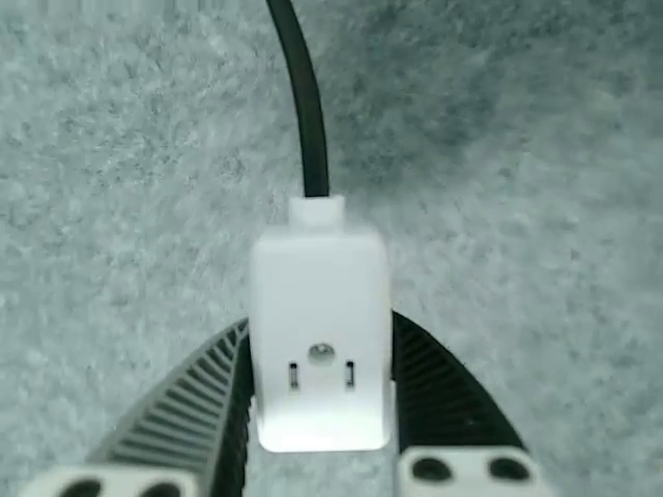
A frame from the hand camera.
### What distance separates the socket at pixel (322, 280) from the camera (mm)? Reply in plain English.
The z-distance from the camera to the socket at pixel (322, 280) is 100 millimetres.

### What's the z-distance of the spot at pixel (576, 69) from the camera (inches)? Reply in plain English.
The spot at pixel (576, 69) appears at a camera distance of 6 inches.

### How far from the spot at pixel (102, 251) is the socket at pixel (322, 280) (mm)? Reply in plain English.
distance from the socket at pixel (322, 280) to the spot at pixel (102, 251) is roughly 132 millimetres

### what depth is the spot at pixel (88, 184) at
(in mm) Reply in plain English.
The range from the camera to the spot at pixel (88, 184) is 186 millimetres.

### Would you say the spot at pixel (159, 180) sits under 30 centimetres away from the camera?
yes

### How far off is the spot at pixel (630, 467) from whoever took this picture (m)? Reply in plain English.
The spot at pixel (630, 467) lies at roughly 0.20 metres from the camera.

